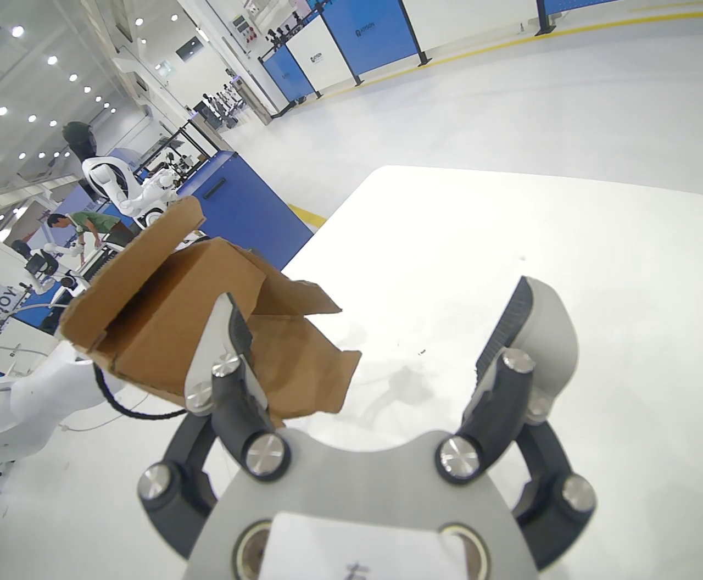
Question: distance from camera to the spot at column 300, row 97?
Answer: Around 5158 mm.

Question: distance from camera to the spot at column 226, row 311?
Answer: Around 106 mm.

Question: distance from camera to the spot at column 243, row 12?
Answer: Around 4443 mm.

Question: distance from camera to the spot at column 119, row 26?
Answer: Around 4322 mm.

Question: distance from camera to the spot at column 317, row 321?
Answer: Around 536 mm.

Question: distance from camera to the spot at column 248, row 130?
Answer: Around 5606 mm.

